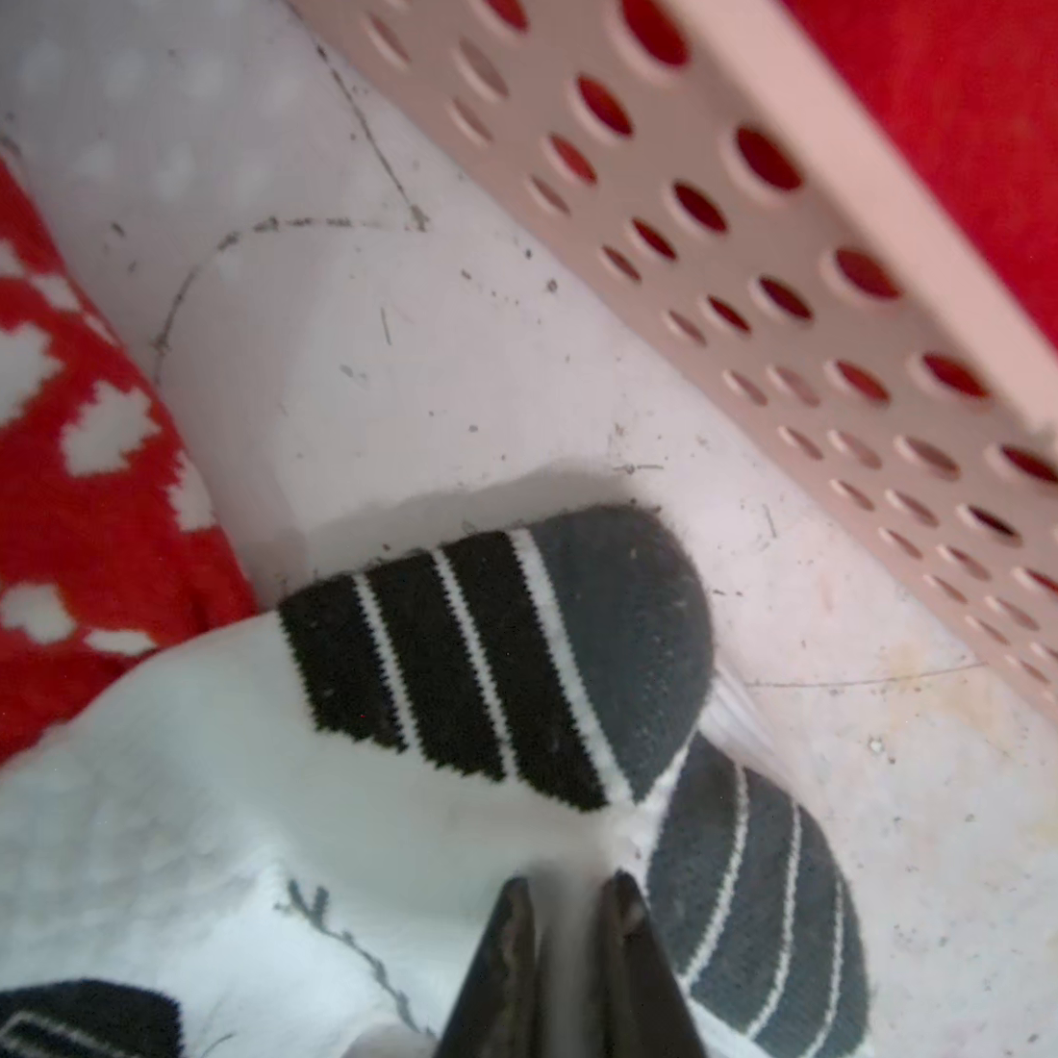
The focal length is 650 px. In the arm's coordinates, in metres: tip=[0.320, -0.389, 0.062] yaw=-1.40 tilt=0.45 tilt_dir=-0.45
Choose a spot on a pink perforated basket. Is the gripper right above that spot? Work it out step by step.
Pink perforated basket: pixel (649, 120)
Spot straight below the gripper: (569, 914)
Error right in the picture ≈ 0.003 m
Error up in the picture ≈ 0.094 m
Picture right, in the arm's axes = (cos(yaw), sin(yaw)) = (cos(-1.40), sin(-1.40)) = (0.170, -0.985)
Picture up, in the arm's axes = (-sin(yaw), cos(yaw)) = (0.985, 0.170)
Move = error right × picture right + error up × picture up = 0.003 × (0.170, -0.985) + 0.094 × (0.985, 0.170) = (0.093, 0.013) m
New position = tip + move = (0.320, -0.389) + (0.093, 0.013) = (0.413, -0.376) m
Length of the move = √(0.093² + 0.013²) = 0.094 m
Lined up (within 0.02 m)? 0.094 ≥ 0.02, so no
